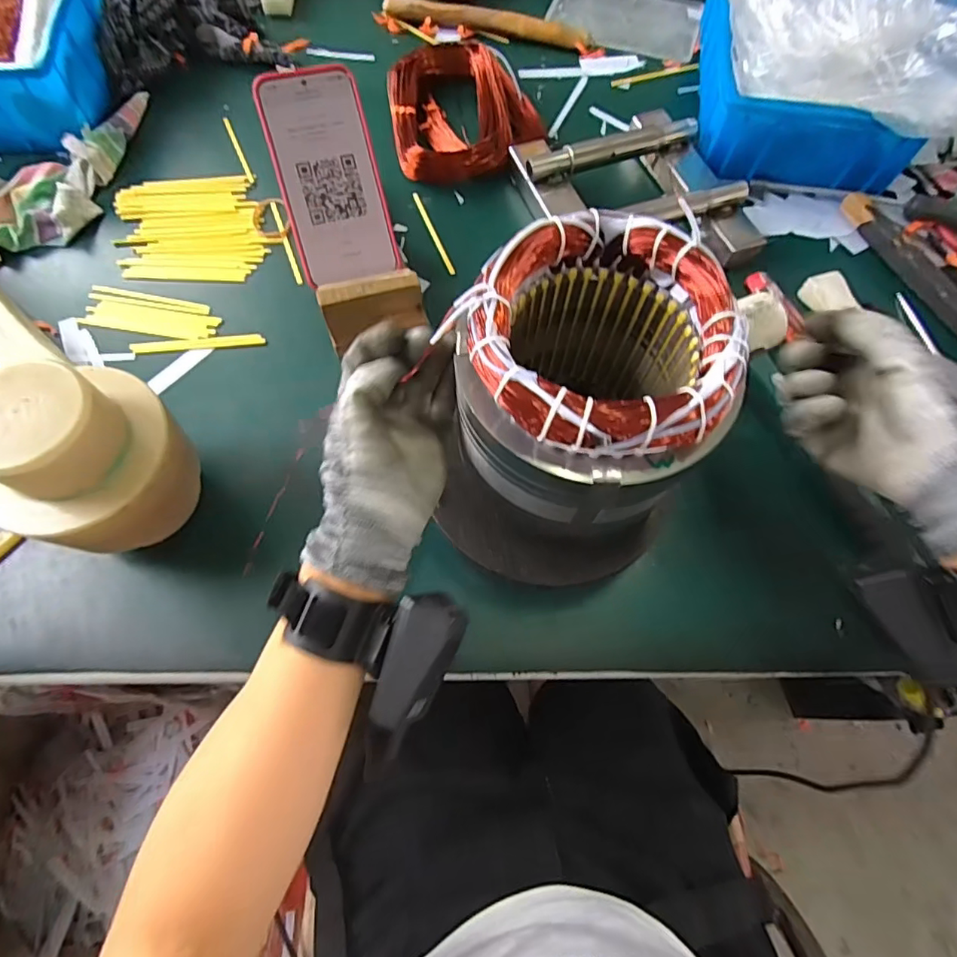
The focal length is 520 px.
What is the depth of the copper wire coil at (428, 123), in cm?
55.2
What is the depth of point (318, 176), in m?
0.433
